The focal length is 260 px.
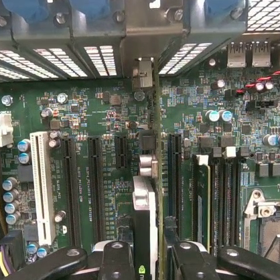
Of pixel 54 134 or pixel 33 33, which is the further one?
pixel 54 134

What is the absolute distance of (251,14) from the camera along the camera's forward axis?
0.448 feet

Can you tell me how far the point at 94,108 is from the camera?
201mm

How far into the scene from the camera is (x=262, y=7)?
12.8 cm

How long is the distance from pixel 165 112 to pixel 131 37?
0.11m

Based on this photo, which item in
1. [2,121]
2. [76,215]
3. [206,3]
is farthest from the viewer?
[76,215]

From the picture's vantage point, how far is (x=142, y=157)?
149 mm

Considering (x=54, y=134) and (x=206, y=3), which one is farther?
(x=54, y=134)

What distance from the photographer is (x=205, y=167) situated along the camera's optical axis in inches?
7.25

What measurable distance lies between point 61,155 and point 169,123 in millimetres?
87

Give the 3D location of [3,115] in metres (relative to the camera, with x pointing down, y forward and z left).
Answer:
(-0.018, 0.185, 0.098)

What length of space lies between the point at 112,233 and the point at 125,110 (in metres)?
0.10

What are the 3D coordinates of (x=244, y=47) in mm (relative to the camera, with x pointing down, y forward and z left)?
(-64, 188, -73)

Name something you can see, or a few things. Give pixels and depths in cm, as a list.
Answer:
- gpu (144, 218): 13.2 cm
- motherboard (98, 111): 20.2 cm

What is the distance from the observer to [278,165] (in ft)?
0.69

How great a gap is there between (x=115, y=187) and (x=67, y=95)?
80mm

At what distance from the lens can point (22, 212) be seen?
20.4 centimetres

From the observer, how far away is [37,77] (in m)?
0.18
